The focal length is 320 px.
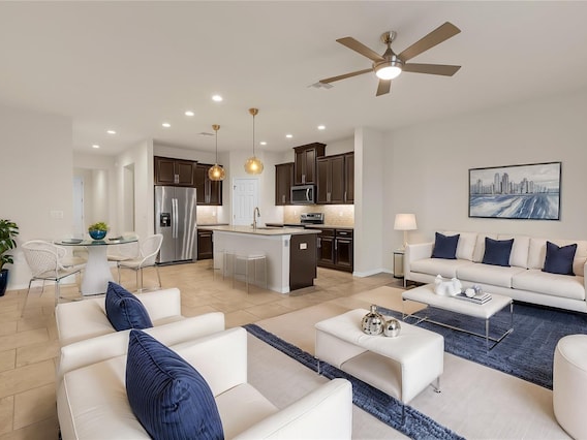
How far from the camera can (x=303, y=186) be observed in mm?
7648

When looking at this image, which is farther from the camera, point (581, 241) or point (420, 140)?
point (420, 140)

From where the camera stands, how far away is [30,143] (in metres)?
5.19

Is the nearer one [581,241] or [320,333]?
[320,333]

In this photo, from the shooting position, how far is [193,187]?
26.8 feet

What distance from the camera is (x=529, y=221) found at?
4.54 meters

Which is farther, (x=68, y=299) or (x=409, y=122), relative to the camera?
(x=409, y=122)

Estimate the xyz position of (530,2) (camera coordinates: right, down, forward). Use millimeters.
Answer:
(1834, -1680, 2386)

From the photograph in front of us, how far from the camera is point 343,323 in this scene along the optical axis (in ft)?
8.02

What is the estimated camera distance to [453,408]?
6.63 ft

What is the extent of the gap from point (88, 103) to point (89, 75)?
1197 mm

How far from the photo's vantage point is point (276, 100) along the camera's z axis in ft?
15.2

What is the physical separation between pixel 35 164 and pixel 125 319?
15.9ft

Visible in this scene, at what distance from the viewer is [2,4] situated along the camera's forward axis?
254 cm

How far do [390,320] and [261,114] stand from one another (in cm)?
412

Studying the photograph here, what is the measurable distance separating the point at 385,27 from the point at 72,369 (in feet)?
10.7

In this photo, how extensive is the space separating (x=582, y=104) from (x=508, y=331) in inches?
126

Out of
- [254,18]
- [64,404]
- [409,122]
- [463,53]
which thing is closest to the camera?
[64,404]

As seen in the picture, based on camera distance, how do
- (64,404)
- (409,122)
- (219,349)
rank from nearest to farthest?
(64,404)
(219,349)
(409,122)

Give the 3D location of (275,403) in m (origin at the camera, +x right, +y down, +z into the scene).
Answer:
(-0.12, 1.23, 2.13)

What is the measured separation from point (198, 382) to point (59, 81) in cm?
449

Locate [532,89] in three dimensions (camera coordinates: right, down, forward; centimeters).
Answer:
(315, -172, 406)

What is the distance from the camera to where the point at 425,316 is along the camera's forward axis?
3.72 meters
